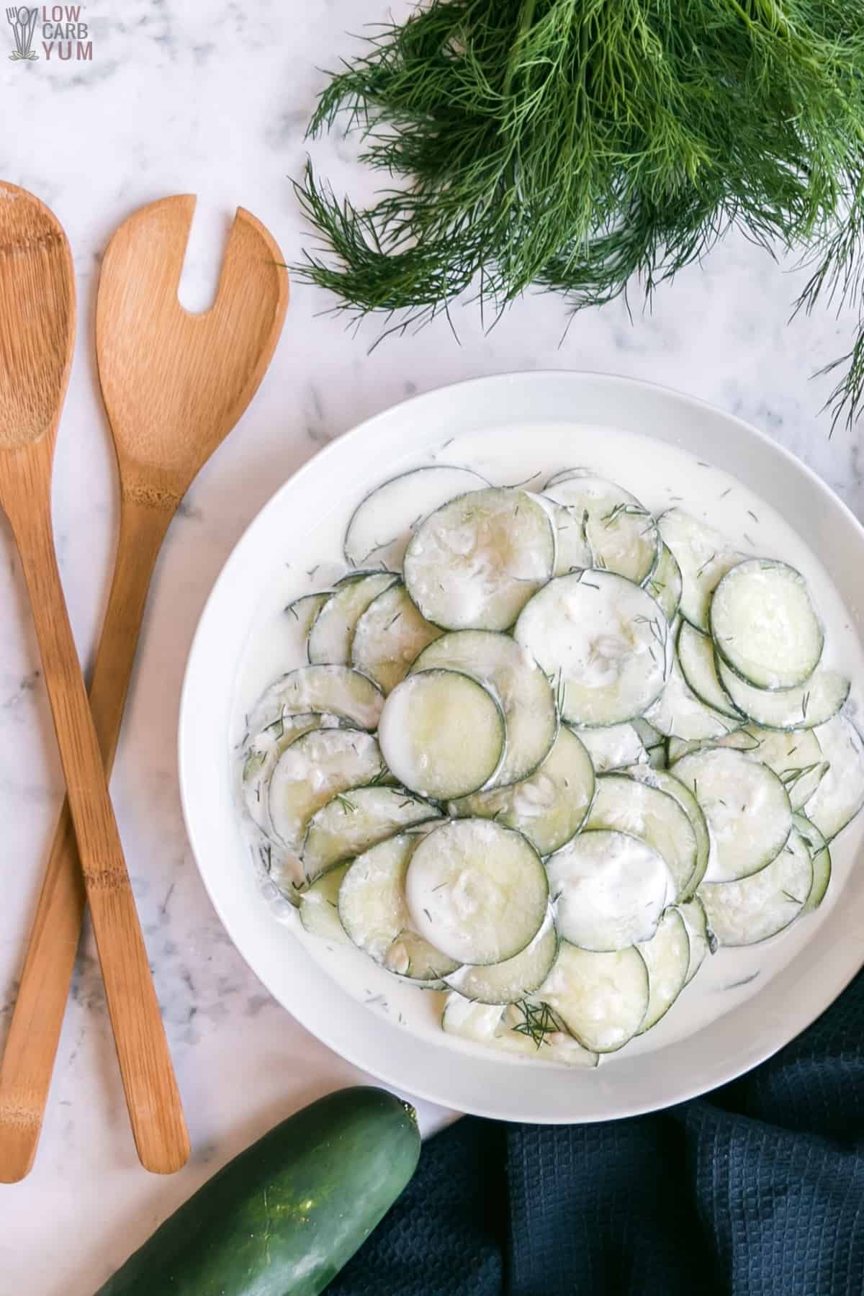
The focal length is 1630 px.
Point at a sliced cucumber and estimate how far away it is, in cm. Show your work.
Pixel: (597, 646)
Edges: (556, 577), (638, 714)
Apparent size = sqrt((638 - 556)**2 + (714 - 577)**2) = 160 px
Actual size ~ 4.9 cm
Distance from the camera = focal length * actual size / apparent size = 1630 * 4.9 / 160 = 49.9 cm
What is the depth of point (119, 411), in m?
0.54
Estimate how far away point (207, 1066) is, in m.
0.55
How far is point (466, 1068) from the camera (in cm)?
53.0
